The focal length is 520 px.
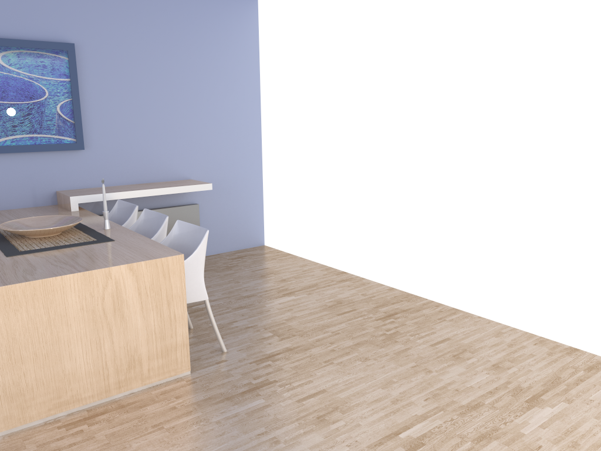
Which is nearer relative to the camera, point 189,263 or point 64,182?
point 189,263

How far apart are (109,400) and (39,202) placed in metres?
2.47

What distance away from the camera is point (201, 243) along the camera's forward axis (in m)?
3.11

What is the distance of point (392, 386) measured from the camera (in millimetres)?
2850

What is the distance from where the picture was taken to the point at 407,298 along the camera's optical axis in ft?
13.9

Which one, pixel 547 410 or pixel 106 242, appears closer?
pixel 547 410

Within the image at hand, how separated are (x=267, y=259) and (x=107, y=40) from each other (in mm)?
2572

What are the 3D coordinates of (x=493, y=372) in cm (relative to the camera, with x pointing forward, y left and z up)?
(300, -111, -84)

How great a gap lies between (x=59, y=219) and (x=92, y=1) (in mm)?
2139

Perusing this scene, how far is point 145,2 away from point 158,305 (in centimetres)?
327

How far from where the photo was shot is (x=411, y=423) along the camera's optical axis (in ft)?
8.23

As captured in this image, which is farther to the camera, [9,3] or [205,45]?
[205,45]

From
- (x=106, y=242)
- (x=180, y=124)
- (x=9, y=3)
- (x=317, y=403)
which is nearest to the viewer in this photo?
(x=317, y=403)

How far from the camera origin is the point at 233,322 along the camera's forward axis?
3773mm

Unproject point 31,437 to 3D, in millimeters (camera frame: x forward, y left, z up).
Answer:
(2430, 1254, -990)

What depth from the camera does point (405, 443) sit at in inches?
92.8

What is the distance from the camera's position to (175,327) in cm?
292

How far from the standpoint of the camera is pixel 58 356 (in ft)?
8.38

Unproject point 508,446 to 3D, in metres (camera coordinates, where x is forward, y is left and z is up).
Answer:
(2.32, -0.93, -0.99)

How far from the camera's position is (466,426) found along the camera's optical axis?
2.48m

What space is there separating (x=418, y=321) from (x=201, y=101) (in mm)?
3119

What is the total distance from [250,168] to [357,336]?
282 cm

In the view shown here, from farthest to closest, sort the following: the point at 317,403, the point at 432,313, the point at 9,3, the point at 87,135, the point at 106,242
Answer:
the point at 87,135 > the point at 9,3 > the point at 432,313 > the point at 106,242 > the point at 317,403
